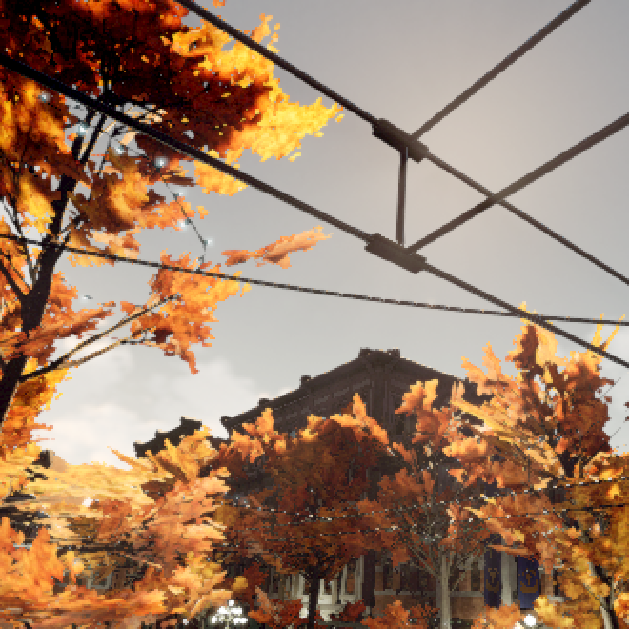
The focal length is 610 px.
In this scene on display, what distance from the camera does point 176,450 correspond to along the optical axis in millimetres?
26926

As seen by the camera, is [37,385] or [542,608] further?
[542,608]

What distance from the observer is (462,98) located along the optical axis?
235 centimetres

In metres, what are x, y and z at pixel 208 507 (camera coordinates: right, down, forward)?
(-0.96, 1.85, 5.75)

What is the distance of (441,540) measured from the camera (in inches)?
622

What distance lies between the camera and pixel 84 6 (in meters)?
5.56

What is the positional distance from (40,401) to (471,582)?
14.9 m

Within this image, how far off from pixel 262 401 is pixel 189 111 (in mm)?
30063

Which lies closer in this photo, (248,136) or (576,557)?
(248,136)

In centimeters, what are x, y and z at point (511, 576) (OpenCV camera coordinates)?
(616, 818, 1770)

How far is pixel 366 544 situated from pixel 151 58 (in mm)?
13943

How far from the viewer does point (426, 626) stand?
16.8 metres

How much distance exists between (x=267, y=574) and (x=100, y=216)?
2527 cm

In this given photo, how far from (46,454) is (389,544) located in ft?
139

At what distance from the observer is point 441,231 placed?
219cm

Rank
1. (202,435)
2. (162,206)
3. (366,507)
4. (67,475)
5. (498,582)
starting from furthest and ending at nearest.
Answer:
(202,435)
(498,582)
(366,507)
(67,475)
(162,206)

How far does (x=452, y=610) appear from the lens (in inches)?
759

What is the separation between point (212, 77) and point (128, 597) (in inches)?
166

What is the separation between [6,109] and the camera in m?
5.45

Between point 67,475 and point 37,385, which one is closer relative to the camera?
point 67,475

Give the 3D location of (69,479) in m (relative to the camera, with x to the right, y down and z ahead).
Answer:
(-2.73, 1.92, 7.17)

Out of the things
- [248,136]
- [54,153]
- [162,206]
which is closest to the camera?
[54,153]

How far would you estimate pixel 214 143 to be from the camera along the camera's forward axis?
6066mm
